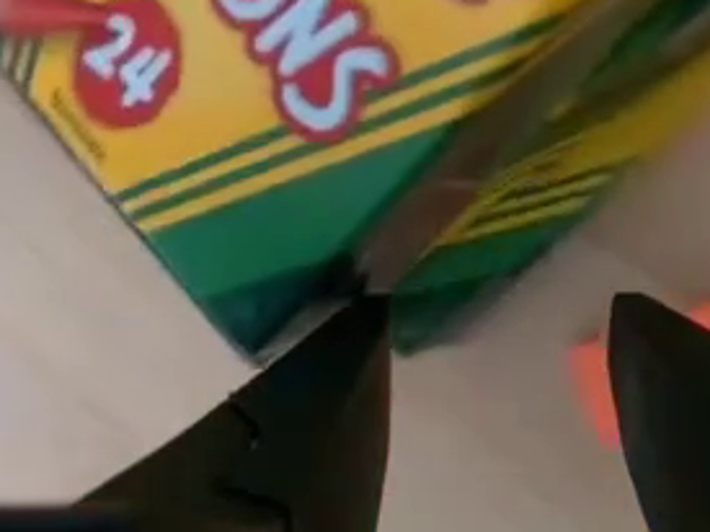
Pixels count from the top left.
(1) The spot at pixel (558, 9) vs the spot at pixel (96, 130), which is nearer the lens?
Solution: the spot at pixel (558, 9)
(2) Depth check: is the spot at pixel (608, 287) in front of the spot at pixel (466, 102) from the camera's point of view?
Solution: no
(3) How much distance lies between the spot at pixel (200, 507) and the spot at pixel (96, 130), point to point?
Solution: 56 millimetres
